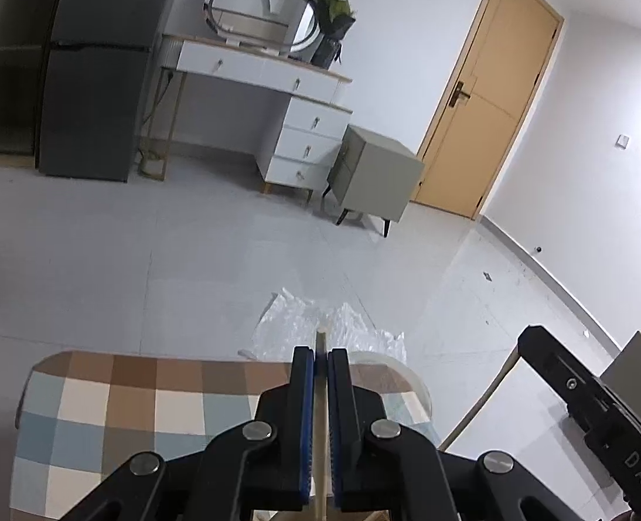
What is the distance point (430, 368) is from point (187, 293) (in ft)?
2.801

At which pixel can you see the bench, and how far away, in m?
(96,417), 0.337 m

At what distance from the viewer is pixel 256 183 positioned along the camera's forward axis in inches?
79.26

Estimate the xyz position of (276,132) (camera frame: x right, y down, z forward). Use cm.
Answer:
(-22.1, -65.3, 175.9)

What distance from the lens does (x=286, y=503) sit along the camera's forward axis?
2.45 inches

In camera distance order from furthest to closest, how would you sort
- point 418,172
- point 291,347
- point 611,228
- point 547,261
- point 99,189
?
1. point 547,261
2. point 611,228
3. point 418,172
4. point 99,189
5. point 291,347

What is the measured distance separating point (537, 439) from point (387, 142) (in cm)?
157.1

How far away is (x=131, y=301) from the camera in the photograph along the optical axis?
3.171 ft

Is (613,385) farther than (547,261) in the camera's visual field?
No

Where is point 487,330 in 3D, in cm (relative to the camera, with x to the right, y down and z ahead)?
(77.7, 31.9, 153.1)

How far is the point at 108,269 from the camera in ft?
3.388

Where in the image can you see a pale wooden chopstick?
(320, 458)

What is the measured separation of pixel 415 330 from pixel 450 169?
6.036 feet

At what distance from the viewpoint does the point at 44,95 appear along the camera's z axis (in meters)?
1.099

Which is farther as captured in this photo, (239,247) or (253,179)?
(253,179)

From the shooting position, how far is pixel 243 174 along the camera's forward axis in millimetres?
2049

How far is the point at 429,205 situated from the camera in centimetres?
288.1

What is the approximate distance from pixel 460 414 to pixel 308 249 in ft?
3.044

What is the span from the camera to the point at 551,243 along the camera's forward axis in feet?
8.012
